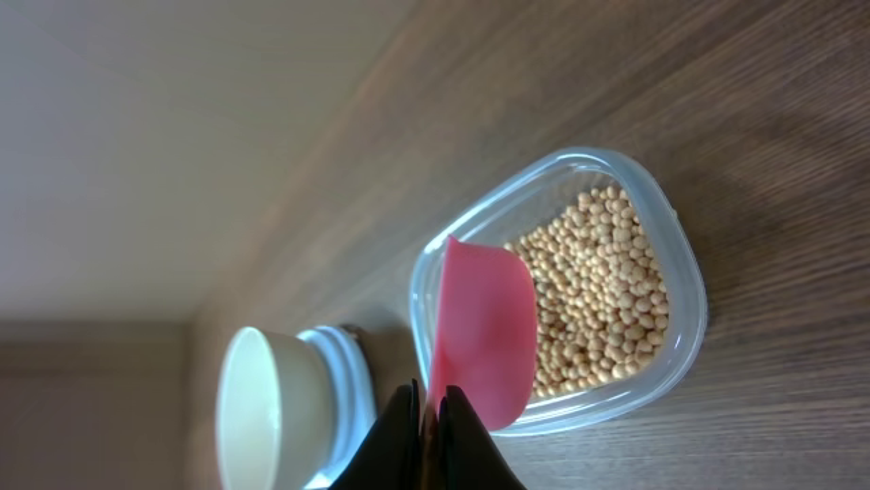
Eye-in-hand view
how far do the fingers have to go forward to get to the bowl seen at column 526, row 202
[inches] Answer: 6.0 inches.
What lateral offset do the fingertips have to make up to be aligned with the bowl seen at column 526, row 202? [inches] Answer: Right 2.0 inches.
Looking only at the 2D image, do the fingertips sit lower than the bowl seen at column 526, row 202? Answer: Yes.
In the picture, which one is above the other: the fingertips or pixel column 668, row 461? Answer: The fingertips.
